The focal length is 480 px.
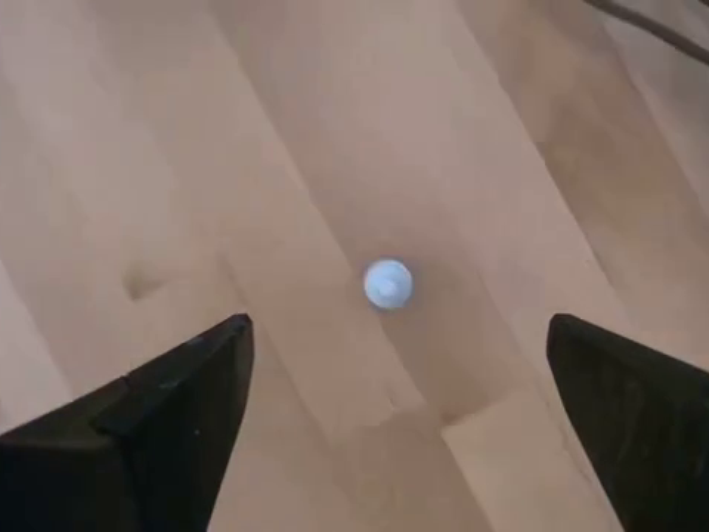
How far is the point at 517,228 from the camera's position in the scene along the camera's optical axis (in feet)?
0.68

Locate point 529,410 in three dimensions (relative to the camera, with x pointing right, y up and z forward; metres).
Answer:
(0.077, -0.063, 0.209)

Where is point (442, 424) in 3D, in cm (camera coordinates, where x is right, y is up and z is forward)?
(3.9, -7.0, 21.1)

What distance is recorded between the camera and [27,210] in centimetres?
21.8

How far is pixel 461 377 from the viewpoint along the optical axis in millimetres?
210

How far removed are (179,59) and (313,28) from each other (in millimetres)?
62

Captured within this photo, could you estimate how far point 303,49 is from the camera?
0.688 feet

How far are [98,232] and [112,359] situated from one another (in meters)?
0.06

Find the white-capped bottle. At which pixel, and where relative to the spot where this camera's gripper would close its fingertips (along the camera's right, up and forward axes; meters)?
(387, 284), offset (0.001, 0.012, 0.067)

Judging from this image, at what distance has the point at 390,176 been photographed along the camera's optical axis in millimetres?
209

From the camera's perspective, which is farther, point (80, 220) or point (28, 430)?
point (80, 220)

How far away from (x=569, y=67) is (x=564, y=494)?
0.612 feet

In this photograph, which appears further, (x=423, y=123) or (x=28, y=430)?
(x=423, y=123)

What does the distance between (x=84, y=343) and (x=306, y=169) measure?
129mm

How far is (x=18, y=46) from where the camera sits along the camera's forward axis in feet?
0.71

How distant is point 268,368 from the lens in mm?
214

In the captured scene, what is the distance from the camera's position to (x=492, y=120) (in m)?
0.21
